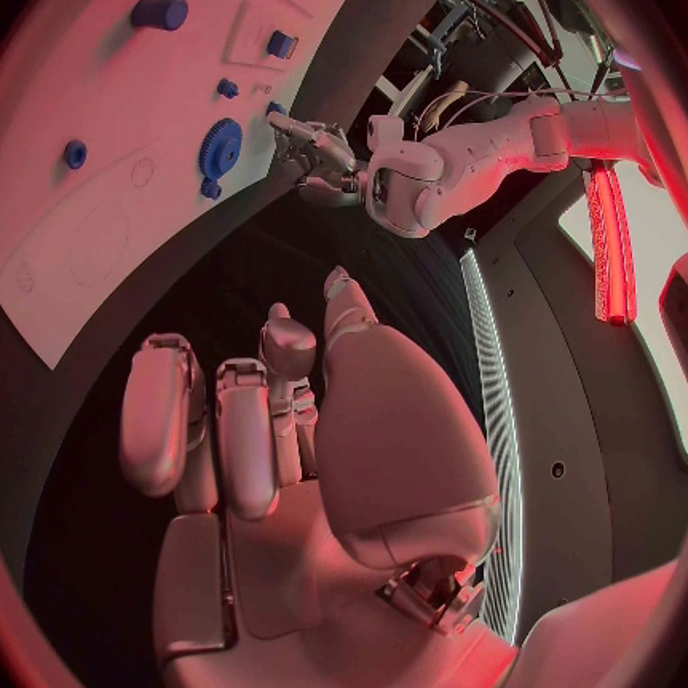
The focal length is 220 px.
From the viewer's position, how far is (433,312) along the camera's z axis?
1.353 meters

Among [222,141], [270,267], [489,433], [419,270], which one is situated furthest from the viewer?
[419,270]

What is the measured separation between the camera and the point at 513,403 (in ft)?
3.895

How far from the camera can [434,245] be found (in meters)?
2.179

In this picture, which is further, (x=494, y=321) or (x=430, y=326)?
(x=494, y=321)

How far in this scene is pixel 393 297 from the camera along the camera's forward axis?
42.22 inches

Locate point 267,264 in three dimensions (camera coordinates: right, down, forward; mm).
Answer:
(-221, -188, 588)

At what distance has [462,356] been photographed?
1.399 m

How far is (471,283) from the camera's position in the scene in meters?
2.296

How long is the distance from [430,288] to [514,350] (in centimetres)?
79.9

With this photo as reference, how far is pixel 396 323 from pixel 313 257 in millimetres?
461

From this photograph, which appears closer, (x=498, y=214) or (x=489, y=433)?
(x=489, y=433)

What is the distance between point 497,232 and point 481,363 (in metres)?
1.799

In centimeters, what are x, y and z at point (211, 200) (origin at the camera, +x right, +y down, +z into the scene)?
(-17.7, -15.8, 23.4)

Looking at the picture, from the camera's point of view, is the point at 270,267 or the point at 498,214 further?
the point at 498,214

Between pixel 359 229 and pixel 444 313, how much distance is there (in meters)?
0.802

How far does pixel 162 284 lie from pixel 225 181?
146 millimetres

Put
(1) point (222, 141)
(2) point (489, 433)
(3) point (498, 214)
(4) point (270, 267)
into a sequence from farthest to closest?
1. (3) point (498, 214)
2. (2) point (489, 433)
3. (4) point (270, 267)
4. (1) point (222, 141)

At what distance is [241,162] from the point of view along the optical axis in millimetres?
243

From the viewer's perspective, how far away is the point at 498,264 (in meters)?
2.047

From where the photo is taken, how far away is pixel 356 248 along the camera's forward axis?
1034 millimetres

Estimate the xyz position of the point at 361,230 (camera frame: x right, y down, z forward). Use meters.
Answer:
(0.101, -0.513, 1.156)

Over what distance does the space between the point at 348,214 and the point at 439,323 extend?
0.796 m
